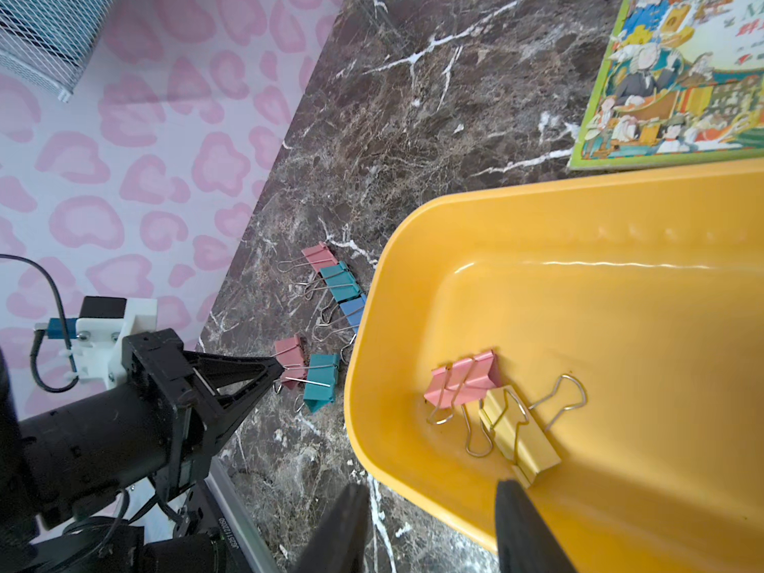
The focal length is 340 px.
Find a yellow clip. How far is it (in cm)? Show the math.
Location: (519, 438)
Edges: (497, 446), (535, 421)
Size in the image = √((535 - 497)² + (446 - 421)²) = 45 px
Real size ≈ 2.7 cm
Depth = focal length × real size / size in the image = 340 × 2.7 / 45 = 20.4 cm
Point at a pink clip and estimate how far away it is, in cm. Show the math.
Location: (288, 353)
Edges: (285, 339), (295, 388)
Size in the image = √((295 - 285)² + (388 - 339)²) = 50 px
Real size ≈ 5.2 cm
Depth = focal length × real size / size in the image = 340 × 5.2 / 50 = 35.4 cm
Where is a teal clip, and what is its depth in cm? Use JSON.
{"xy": [322, 368], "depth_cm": 33.2}
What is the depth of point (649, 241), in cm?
18.5
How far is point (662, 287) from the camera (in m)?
0.189
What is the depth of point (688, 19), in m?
0.221
